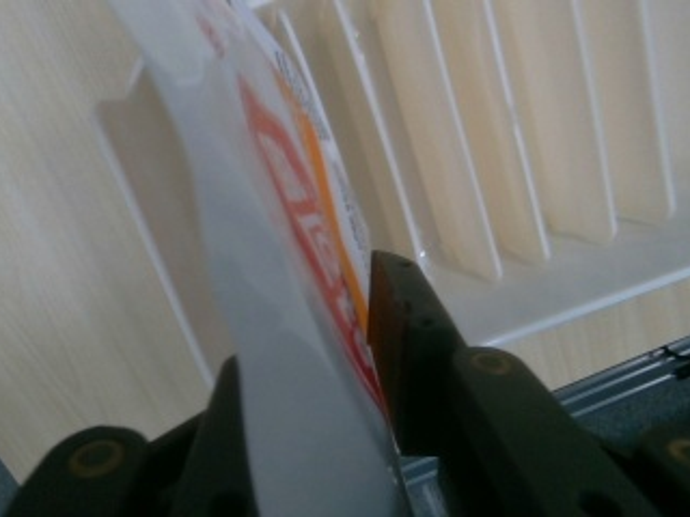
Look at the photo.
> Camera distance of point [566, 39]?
Roughly 18.6 cm.
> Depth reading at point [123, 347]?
That's 25.3 cm.
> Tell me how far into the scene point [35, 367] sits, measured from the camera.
Looks like 24.8 cm.
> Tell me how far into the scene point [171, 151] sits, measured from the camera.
It's roughly 22.9 cm from the lens.
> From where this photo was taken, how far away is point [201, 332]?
That's 25.7 cm.
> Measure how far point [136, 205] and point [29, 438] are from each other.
That's roughly 15.6 cm.
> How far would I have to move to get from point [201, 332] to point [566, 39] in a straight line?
It's about 21.9 cm.
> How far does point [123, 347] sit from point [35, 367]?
About 5.1 cm.
